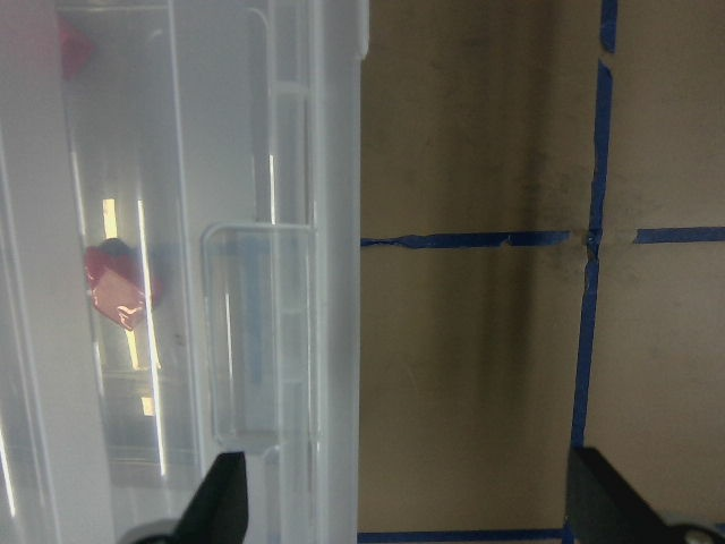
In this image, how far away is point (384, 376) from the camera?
0.385 meters

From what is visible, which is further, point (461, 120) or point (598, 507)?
point (461, 120)

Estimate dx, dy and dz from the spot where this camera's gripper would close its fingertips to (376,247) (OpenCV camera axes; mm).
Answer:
(-6, -74, 203)

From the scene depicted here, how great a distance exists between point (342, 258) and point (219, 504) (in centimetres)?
8.4

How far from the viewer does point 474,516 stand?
1.355 feet

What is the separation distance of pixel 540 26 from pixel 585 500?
292 mm

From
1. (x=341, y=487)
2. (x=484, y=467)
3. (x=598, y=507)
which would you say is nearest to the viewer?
(x=598, y=507)

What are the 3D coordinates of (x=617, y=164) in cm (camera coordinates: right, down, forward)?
(16.5, -6.9, 34.7)

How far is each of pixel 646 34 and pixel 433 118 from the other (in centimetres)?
14.2

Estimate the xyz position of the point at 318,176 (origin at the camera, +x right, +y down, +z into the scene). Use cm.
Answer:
(-1.6, -3.0, 17.0)

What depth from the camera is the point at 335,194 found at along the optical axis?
171 millimetres

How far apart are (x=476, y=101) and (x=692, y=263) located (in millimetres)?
189

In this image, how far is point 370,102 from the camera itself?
1.114ft

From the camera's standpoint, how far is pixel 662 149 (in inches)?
13.57

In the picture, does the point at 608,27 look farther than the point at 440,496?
No

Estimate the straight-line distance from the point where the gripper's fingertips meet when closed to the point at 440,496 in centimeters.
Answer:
28.0

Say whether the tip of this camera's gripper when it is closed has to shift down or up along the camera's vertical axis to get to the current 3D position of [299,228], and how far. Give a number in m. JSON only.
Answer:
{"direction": "up", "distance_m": 0.074}

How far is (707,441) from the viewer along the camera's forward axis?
39.6cm

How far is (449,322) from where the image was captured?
1.230 ft

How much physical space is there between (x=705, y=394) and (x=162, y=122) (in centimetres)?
42.8

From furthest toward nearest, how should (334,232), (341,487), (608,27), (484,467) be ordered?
1. (484,467)
2. (608,27)
3. (341,487)
4. (334,232)

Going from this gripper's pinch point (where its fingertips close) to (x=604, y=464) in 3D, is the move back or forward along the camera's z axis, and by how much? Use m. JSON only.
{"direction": "back", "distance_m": 0.027}

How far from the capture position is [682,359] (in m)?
0.380

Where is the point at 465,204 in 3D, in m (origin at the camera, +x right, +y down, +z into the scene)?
(0.065, -0.043, 0.355)

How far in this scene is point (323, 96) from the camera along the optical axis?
0.164 meters

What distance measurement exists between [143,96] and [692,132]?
1.168ft
